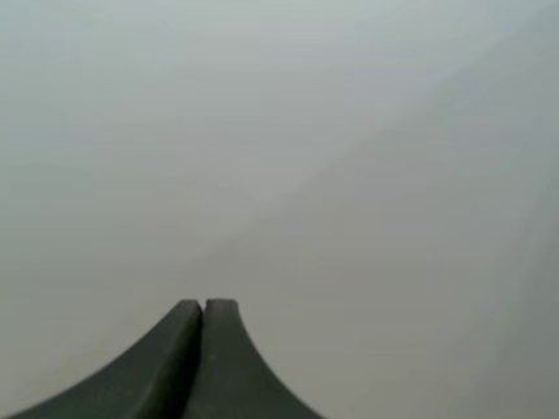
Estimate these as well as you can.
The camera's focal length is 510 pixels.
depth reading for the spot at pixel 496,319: 56.2 centimeters
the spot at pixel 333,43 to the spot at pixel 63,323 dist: 41.1 centimeters
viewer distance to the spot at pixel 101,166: 51.2 centimeters
